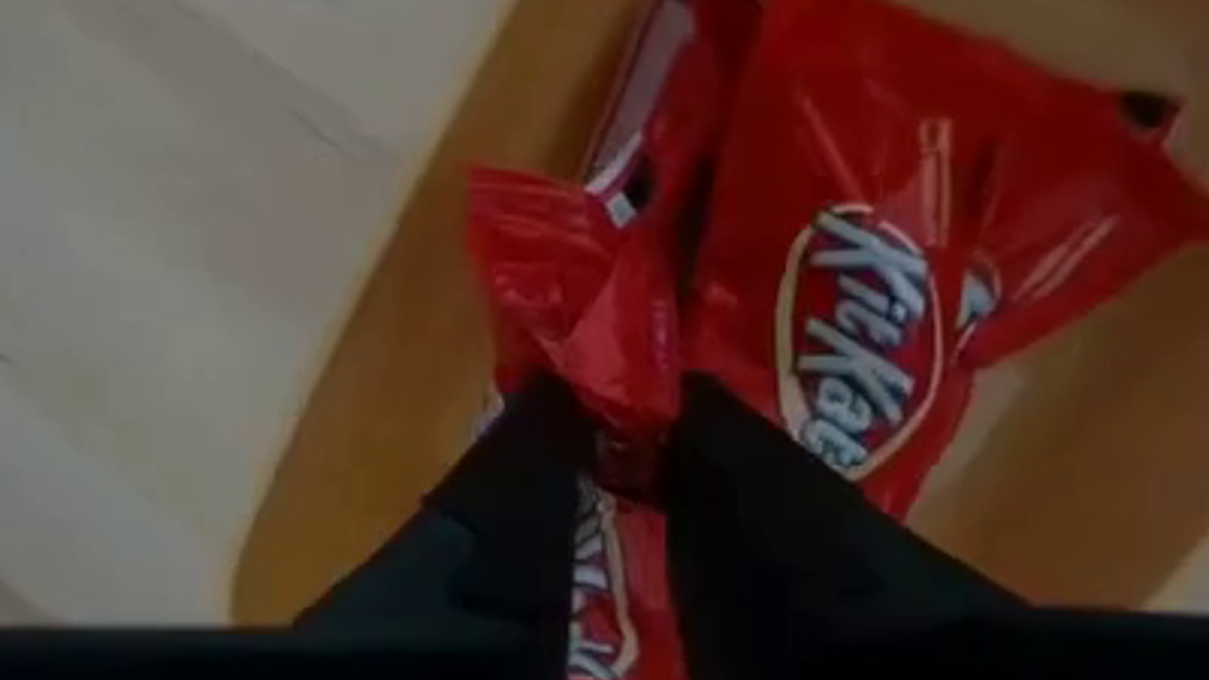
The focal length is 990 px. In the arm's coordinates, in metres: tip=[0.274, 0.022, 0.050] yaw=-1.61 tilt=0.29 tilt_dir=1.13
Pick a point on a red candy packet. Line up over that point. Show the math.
Red candy packet: at (569, 276)
Spot straight below the gripper: (662, 280)
Error right in the picture ≈ -0.005 m
Error up in the picture ≈ 0.015 m
Picture right, in the arm's axes = (cos(yaw), sin(yaw)) = (cos(-1.61), sin(-1.61)) = (-0.039, -0.999)
Picture up, in the arm's axes = (-sin(yaw), cos(yaw)) = (0.999, -0.039)
Move = error right × picture right + error up × picture up = -0.005 × (-0.039, -0.999) + 0.015 × (0.999, -0.039) = (0.015, 0.004) m
New position = tip + move = (0.274, 0.022) + (0.015, 0.004) = (0.289, 0.026) m
Length of the move = √(0.015² + 0.004²) = 0.016 m
Already lined up (within 0.02 m)? 0.016 < 0.02, so yes
